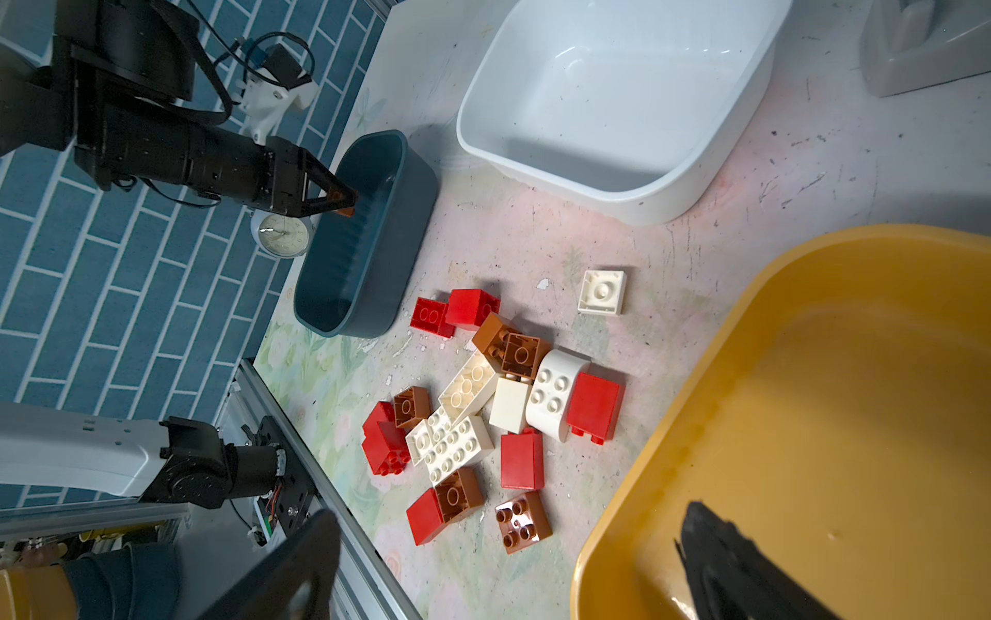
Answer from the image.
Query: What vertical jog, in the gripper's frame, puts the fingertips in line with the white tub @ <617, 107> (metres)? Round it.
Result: Up by 0.11 metres
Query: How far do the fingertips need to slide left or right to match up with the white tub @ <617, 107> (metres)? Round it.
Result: Right by 0.11 metres
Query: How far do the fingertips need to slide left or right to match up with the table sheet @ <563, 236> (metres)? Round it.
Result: Right by 0.06 metres
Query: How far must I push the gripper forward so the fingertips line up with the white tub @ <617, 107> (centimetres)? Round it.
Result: 30 centimetres
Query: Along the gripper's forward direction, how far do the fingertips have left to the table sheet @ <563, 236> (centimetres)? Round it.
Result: 26 centimetres
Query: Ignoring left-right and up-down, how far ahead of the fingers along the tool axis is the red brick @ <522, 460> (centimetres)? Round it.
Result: 14 centimetres
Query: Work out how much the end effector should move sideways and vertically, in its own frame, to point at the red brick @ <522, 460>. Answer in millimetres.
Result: Right by 17 millimetres, down by 127 millimetres
